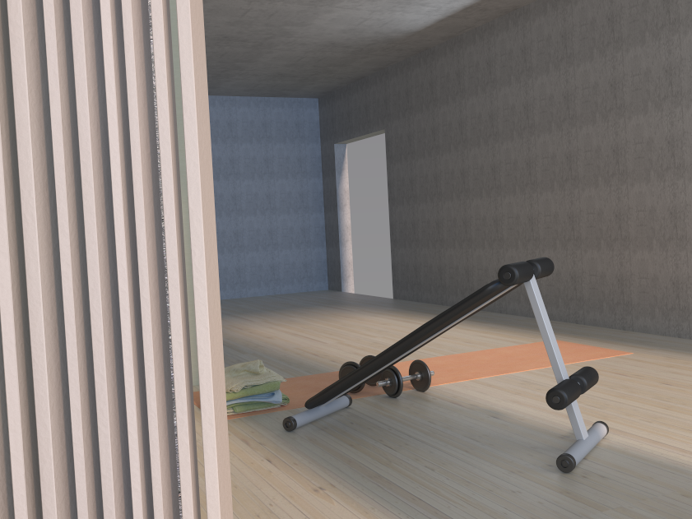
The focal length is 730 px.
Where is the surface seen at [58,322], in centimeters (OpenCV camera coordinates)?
(-32, 7, 79)

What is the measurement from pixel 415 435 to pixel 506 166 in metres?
4.17

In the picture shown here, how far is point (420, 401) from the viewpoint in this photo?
376cm

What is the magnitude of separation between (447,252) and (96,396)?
23.4ft

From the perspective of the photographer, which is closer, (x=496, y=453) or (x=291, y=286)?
(x=496, y=453)

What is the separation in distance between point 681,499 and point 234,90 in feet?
26.9

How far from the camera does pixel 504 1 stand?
627cm

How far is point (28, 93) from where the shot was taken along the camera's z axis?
29.6 inches

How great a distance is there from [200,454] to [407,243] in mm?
5718

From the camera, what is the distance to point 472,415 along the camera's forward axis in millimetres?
3453

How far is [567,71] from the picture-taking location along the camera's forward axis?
19.8ft

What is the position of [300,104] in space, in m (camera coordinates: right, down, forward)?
(-0.65, -2.21, 10.36)

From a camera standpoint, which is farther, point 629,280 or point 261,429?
point 629,280

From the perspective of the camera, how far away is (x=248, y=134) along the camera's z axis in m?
10.0

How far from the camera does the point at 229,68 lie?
27.0 feet

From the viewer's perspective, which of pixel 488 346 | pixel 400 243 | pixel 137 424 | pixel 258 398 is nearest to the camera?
pixel 137 424

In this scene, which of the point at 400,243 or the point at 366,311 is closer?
the point at 366,311

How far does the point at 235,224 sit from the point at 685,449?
776 centimetres

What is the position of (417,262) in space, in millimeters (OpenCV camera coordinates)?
(814, 37, 8343)

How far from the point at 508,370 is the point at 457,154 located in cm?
355

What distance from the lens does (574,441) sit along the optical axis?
3.00 metres

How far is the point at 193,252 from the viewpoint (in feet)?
2.75

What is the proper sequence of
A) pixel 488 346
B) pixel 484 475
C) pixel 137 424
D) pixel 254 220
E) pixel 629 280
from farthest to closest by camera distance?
1. pixel 254 220
2. pixel 629 280
3. pixel 488 346
4. pixel 484 475
5. pixel 137 424
